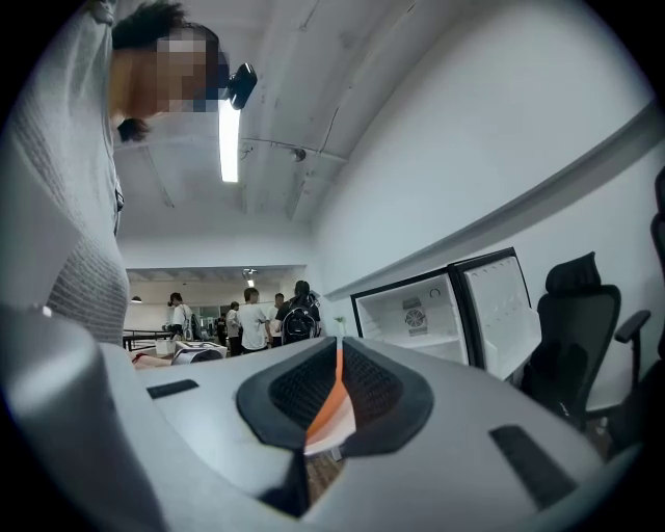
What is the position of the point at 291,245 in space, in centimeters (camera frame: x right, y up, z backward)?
(-89.4, 36.6, -316.2)

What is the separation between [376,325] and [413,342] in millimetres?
198

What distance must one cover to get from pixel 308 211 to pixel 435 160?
2.606 m

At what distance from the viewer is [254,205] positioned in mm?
2783

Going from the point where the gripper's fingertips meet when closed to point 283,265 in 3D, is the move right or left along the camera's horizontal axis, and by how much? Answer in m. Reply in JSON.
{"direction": "left", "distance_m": 1.006}

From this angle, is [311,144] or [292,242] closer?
[311,144]

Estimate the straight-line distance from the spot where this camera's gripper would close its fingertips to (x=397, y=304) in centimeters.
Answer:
74.8

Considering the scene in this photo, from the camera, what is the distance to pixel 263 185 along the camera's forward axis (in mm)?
2391

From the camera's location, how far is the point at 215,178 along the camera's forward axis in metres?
1.976

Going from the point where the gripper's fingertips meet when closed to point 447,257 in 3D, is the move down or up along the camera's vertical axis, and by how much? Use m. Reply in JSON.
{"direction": "up", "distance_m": 0.103}

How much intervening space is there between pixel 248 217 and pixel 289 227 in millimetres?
857

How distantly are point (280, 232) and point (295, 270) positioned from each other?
0.981m

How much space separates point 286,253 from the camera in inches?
121.01

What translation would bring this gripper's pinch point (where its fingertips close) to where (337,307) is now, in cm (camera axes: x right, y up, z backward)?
(4.9, -71.1, -257.9)

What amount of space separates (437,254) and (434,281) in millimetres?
805

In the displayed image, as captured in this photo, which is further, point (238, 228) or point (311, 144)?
point (238, 228)

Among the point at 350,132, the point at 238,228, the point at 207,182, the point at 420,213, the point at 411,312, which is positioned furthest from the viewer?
the point at 238,228

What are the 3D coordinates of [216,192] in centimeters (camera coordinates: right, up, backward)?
(-210.6, 126.2, -227.0)

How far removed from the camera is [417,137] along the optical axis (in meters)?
1.041

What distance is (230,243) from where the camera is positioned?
2575 millimetres

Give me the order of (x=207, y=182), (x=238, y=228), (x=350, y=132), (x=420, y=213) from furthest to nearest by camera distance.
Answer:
(x=238, y=228)
(x=207, y=182)
(x=350, y=132)
(x=420, y=213)

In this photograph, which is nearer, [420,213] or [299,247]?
[420,213]

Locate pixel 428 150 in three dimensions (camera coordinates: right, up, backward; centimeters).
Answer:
(74.8, 90.5, -97.9)

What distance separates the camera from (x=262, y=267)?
2.845 m

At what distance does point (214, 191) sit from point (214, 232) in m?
0.736

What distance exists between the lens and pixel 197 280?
3.504 m

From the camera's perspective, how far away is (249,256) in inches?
106.80
